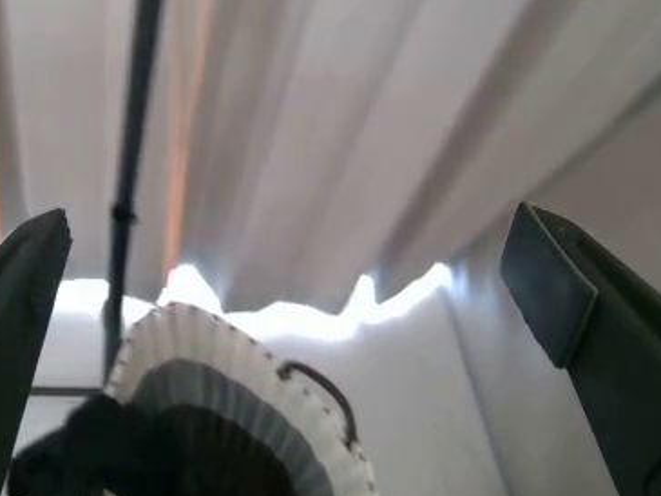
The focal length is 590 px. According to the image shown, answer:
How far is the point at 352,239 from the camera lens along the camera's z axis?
1229mm

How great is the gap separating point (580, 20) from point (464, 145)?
27.8 cm

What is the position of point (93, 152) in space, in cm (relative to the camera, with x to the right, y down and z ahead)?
(-40.7, -16.4, 95.7)

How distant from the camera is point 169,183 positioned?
103.6 centimetres

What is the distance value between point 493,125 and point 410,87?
23.2cm

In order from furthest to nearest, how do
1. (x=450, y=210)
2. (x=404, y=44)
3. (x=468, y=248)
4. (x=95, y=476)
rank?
(x=468, y=248)
(x=450, y=210)
(x=404, y=44)
(x=95, y=476)

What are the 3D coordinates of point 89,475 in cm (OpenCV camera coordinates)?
(-27.4, 26.0, 63.9)

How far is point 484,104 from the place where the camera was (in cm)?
105.6

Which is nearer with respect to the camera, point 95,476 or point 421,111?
point 95,476

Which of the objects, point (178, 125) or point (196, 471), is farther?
point (196, 471)

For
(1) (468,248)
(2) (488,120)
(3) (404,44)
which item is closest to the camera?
(3) (404,44)

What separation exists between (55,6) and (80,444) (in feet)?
1.877

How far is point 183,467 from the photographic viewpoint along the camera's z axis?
3.631ft

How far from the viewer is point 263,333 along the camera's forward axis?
136.2 centimetres

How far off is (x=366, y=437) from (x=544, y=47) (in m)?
0.867

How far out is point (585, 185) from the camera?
1294mm

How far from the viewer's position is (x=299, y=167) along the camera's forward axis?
1.054m

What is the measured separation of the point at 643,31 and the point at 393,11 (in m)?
0.439

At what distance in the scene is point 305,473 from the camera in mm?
988

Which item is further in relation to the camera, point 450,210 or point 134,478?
point 450,210

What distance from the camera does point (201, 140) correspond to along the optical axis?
3.216ft

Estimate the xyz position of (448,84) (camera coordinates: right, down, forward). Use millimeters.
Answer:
(180, -258, 951)

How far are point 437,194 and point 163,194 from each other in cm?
55.1
